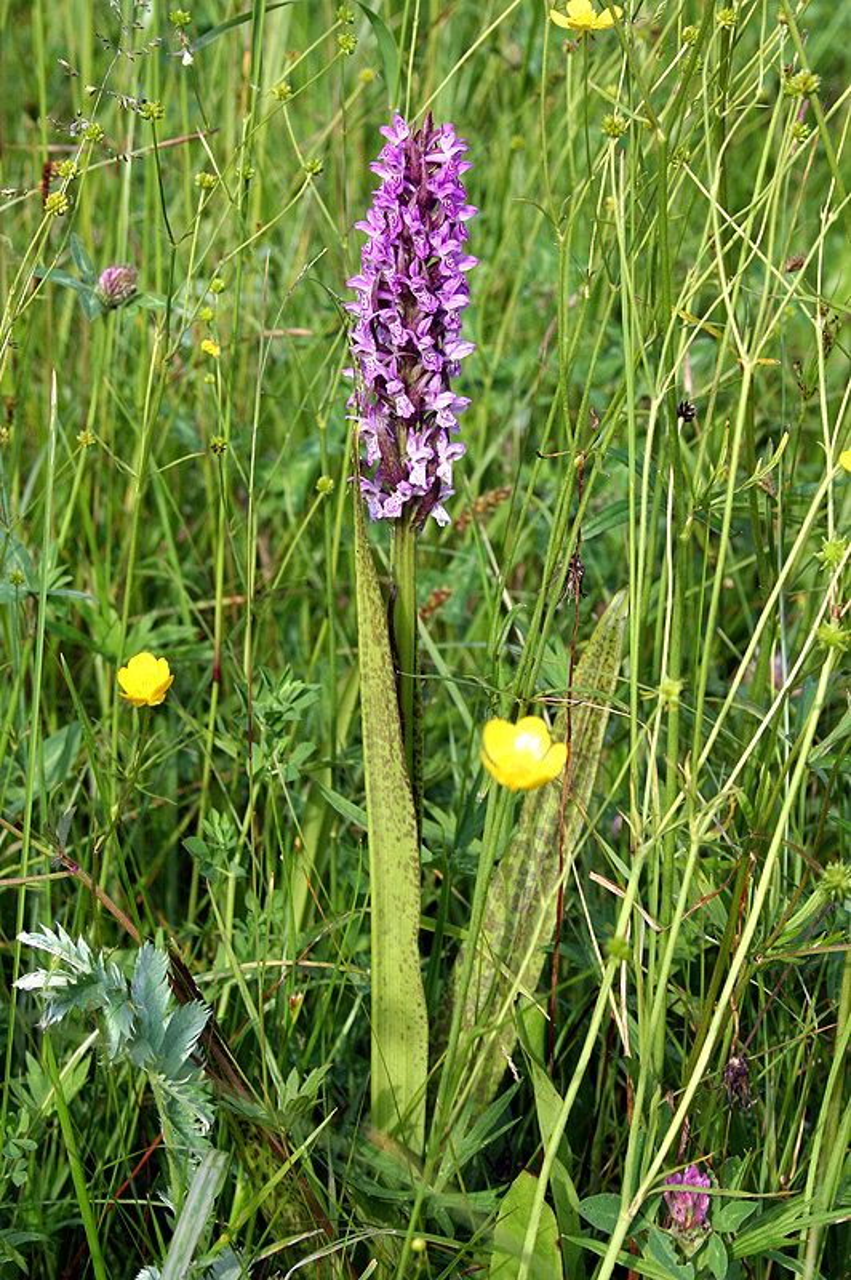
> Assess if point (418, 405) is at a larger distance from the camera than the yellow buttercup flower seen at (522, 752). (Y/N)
Y
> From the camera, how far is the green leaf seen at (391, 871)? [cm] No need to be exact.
46 cm
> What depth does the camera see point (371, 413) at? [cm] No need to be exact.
47 cm
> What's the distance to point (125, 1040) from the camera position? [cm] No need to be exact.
42 cm
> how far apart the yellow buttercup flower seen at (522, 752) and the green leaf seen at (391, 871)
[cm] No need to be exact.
7 cm
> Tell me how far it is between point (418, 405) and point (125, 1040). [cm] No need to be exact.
19 cm
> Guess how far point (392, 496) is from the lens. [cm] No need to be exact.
47 cm
